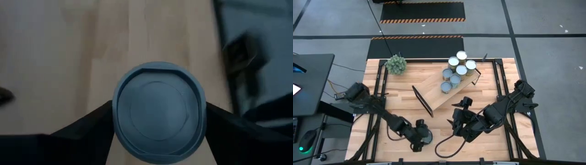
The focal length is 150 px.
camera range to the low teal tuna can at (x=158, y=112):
100 millimeters.
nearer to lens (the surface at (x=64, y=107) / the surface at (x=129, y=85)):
The surface at (x=129, y=85).
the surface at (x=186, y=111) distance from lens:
100 millimeters.
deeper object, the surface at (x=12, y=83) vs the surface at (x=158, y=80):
The surface at (x=12, y=83).
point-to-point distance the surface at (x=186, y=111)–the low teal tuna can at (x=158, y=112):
19 millimeters.
